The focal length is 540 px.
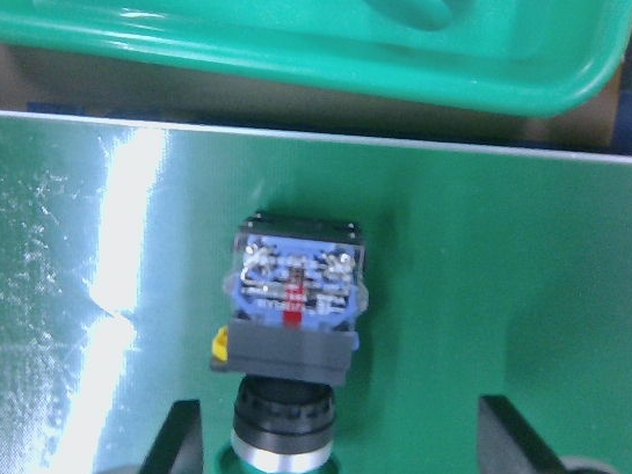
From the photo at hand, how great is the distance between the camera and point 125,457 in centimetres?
18.1

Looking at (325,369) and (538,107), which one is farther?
(538,107)

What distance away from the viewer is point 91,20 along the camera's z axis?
0.195m

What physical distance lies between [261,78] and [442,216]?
0.086 meters

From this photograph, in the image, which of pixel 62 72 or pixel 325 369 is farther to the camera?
pixel 62 72

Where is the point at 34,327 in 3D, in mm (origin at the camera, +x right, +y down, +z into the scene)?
(-92, 30, 174)

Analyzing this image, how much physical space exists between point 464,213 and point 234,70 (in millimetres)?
97

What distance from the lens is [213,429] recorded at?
0.583 ft

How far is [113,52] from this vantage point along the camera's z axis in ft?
0.636

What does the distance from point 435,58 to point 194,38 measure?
91 mm

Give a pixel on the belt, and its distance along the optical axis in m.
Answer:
(538, 257), 0.160 m

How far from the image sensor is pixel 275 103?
8.65 inches

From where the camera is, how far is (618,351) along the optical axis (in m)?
0.165

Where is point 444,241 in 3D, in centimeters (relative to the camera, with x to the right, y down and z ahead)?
(3.8, 0.1, 16.1)

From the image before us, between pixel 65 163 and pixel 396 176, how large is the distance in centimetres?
10.0

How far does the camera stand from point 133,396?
0.177 meters

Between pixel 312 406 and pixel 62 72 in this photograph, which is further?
pixel 62 72

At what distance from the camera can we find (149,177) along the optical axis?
6.38 inches
